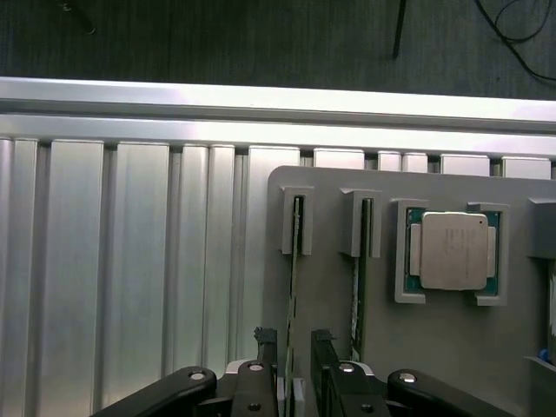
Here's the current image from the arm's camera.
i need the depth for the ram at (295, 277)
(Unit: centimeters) 19.9 cm.
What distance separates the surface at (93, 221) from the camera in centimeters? 20.5 cm.
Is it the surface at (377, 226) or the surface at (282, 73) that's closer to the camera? The surface at (377, 226).
